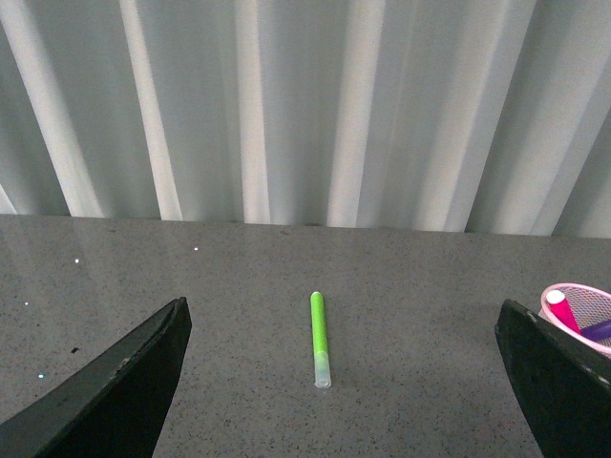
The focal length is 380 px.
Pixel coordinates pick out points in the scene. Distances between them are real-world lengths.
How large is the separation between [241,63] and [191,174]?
20.2cm

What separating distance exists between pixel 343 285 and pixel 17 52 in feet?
1.798

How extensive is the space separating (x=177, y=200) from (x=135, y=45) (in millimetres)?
243

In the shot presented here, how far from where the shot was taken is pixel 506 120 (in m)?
0.601

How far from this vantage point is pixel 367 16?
19.24 inches

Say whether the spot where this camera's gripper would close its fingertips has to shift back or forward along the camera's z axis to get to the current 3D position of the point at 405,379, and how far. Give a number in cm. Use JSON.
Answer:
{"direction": "forward", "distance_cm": 30.1}

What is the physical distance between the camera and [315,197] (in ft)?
2.241

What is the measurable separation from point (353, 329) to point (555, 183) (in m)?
0.433

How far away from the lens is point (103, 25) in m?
0.523

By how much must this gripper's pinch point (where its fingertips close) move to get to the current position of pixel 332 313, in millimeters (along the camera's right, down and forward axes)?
(26, 79, 385)

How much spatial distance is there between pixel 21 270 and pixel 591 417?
0.651m

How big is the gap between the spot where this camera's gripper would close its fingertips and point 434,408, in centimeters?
33.3

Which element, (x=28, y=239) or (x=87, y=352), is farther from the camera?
(x=28, y=239)

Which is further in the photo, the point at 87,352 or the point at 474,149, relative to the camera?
the point at 474,149

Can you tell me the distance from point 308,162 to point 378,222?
0.169m

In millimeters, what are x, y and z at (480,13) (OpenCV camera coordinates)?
(230, -290, 495)

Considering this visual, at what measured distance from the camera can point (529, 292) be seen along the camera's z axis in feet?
1.769

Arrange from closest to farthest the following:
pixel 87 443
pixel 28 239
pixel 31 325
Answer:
1. pixel 87 443
2. pixel 31 325
3. pixel 28 239

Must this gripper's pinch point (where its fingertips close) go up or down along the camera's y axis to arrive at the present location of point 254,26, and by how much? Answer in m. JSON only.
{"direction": "up", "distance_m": 0.291}

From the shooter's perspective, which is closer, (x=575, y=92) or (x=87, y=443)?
(x=87, y=443)

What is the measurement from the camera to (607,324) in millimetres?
392

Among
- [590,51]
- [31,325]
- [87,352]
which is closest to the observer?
[87,352]

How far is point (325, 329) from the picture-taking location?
45.2 cm

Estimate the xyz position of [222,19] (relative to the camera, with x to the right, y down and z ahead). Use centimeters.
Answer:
(-11.3, -29.4, 51.8)

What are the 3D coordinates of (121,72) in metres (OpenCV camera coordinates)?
(-0.272, -0.241, 0.559)

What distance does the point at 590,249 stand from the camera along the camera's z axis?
65.2 centimetres

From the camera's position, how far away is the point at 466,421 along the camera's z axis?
0.363 metres
